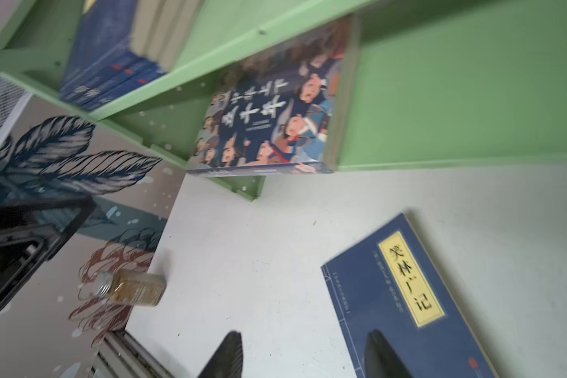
- Along the approach axis only, how far from the fingertips to the cartoon-covered book seen at (276, 115)? Answer in centimeters. Round it.
- 25 cm.
- Fingertips to the navy book seen at (390, 295), what's the distance? Answer in centimeters. Round it.
- 24 cm.
- To center the cartoon-covered book seen at (276, 115) on the gripper's axis, what sideways and vertical motion is required? Answer in centimeters. Round it.
- Left 3 cm / up 1 cm.
